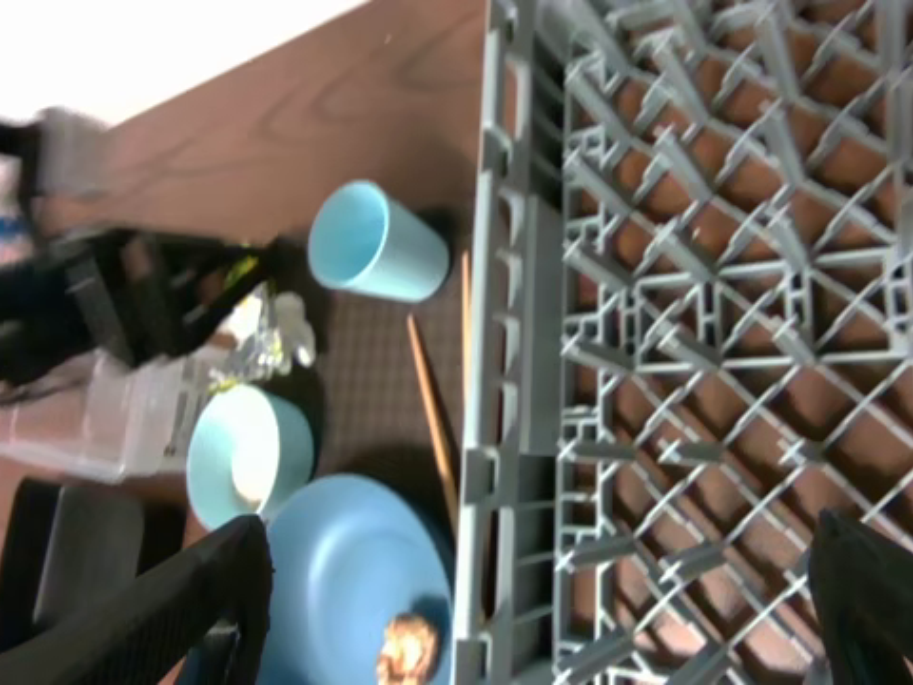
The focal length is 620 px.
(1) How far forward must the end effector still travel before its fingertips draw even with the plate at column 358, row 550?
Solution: 286 millimeters
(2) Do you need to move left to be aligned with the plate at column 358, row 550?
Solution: yes
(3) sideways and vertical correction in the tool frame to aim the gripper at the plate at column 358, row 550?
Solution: left 144 millimeters, down 269 millimeters
